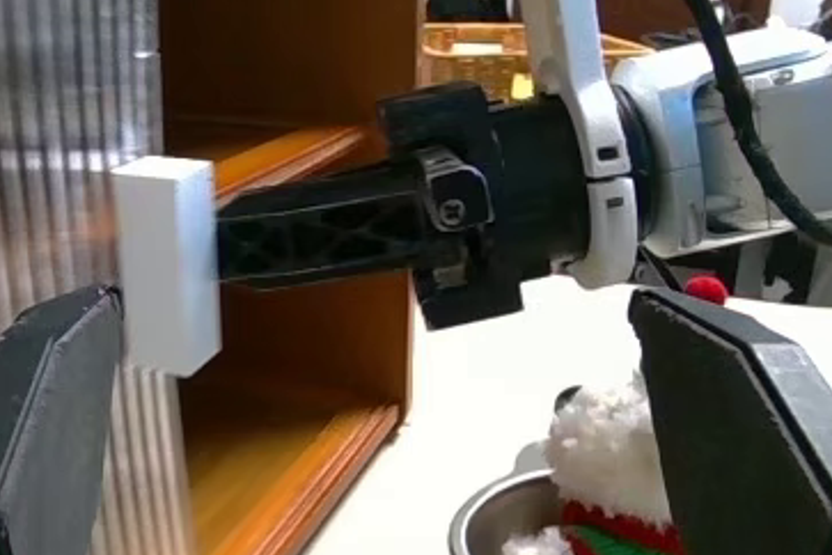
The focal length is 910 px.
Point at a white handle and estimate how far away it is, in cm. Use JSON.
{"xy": [166, 262], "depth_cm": 21.3}
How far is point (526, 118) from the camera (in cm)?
23.8
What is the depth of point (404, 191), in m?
0.220
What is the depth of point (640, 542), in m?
0.272
